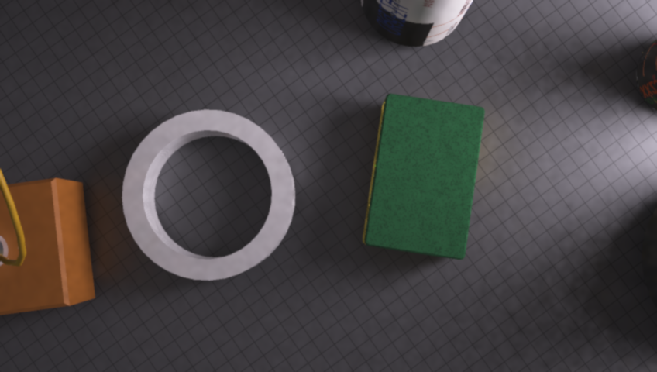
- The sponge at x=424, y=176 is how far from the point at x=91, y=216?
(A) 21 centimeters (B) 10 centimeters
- (A)
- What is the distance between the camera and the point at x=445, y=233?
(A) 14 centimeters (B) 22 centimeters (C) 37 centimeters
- (C)
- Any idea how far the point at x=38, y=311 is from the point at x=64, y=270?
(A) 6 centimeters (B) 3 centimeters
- (A)
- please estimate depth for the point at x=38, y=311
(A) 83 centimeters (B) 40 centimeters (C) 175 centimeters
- (B)
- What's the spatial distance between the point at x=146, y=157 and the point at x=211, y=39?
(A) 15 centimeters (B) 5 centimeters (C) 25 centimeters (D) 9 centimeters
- (D)
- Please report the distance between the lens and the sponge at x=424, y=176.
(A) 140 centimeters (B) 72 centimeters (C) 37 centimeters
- (C)
